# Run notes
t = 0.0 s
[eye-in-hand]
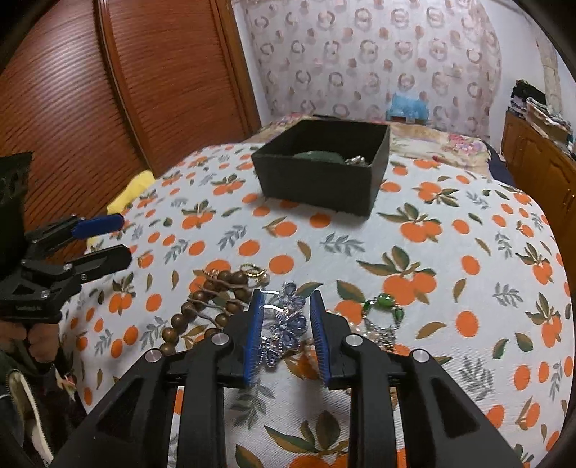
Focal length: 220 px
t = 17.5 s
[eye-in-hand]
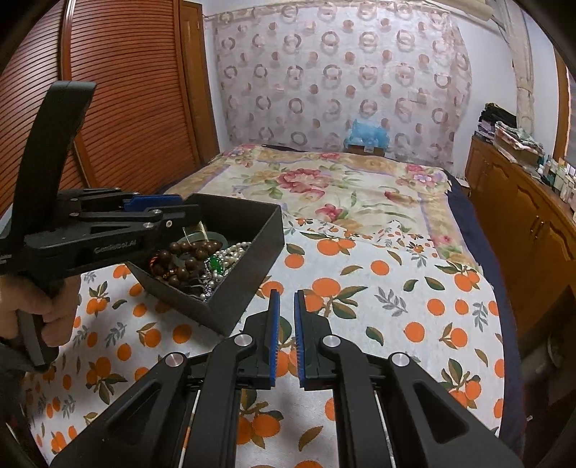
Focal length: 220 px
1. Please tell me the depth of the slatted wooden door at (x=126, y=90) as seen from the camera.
approx. 622 mm
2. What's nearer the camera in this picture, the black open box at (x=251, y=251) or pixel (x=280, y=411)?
pixel (x=280, y=411)
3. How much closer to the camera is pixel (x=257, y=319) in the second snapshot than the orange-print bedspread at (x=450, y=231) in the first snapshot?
76 mm
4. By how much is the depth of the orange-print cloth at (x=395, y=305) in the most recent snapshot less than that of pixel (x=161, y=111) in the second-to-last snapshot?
552 mm
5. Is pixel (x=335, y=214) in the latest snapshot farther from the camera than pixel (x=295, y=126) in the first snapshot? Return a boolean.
true
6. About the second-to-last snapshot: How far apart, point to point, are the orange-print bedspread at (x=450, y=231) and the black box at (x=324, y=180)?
approx. 135 mm
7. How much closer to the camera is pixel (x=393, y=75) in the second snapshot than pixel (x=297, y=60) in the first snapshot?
288 mm
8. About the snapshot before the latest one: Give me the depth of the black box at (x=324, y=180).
approx. 200 mm
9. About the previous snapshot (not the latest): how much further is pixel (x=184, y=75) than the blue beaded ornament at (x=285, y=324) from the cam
approx. 632 mm
